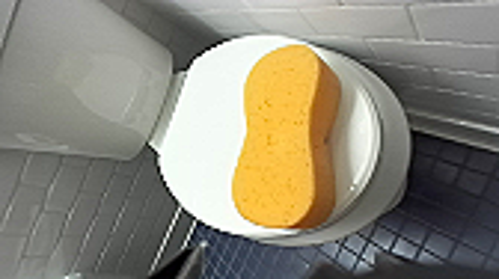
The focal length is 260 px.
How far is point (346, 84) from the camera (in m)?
0.344
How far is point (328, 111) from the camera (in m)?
0.322
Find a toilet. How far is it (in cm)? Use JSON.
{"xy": [96, 102], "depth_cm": 56.7}
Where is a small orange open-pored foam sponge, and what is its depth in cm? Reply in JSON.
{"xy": [283, 179], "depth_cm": 29.7}
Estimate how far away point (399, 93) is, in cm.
54.2
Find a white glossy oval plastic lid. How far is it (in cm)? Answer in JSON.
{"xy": [200, 146], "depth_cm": 55.5}
